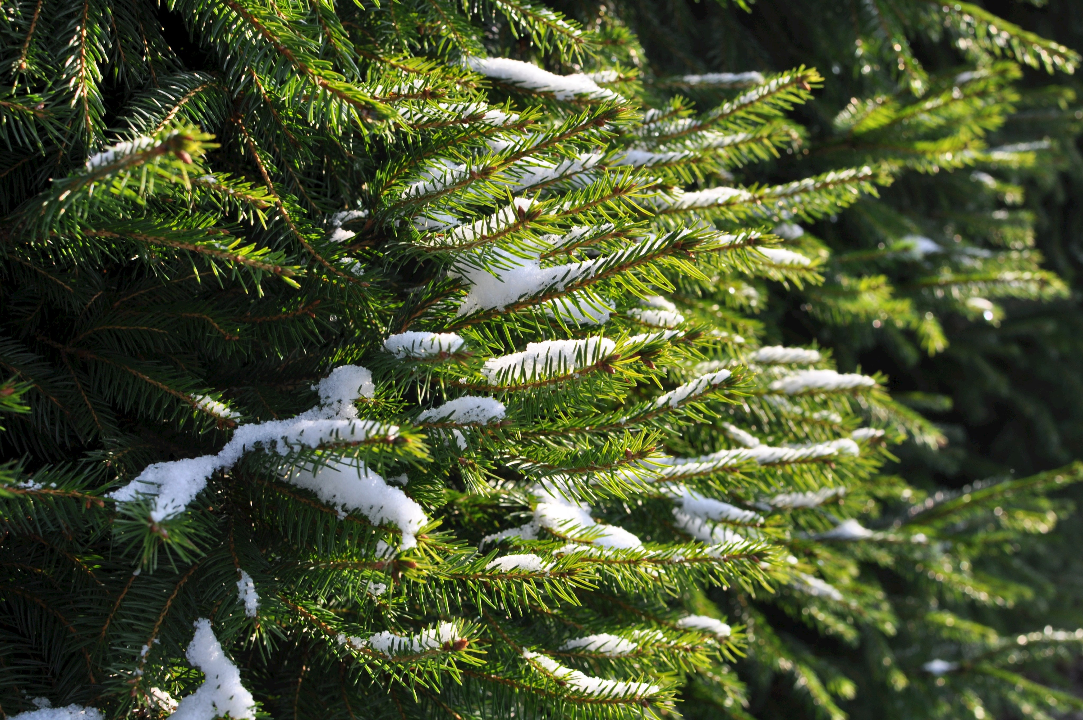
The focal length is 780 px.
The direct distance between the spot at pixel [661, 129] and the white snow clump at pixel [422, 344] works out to 317 millimeters.
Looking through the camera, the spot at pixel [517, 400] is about 437 millimeters away.
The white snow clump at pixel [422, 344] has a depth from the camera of 430 millimeters.
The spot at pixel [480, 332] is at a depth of 473 millimeters.
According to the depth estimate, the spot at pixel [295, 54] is 451 millimeters from the camera.
